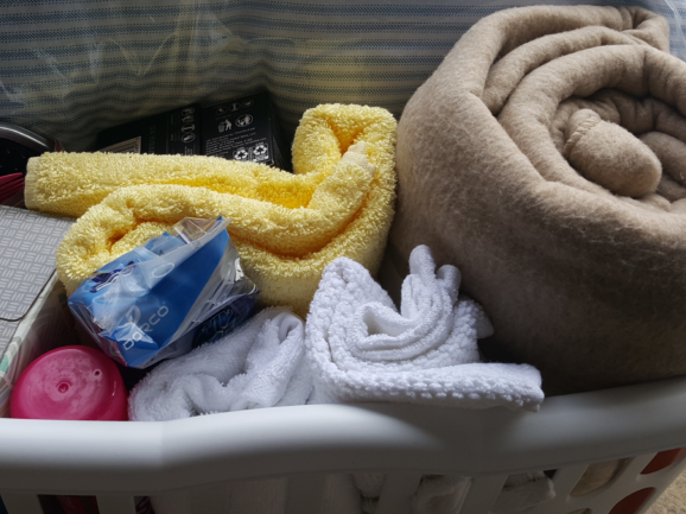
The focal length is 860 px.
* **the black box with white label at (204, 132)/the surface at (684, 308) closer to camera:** the surface at (684, 308)
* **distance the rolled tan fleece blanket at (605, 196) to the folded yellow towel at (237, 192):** 22.6 centimeters
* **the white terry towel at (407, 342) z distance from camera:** 45.2 centimeters
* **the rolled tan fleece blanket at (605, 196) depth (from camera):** 44.0 centimeters
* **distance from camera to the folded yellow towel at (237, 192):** 56.0 centimeters
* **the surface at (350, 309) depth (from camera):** 47.5 centimeters
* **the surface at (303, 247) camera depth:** 53.2 centimeters
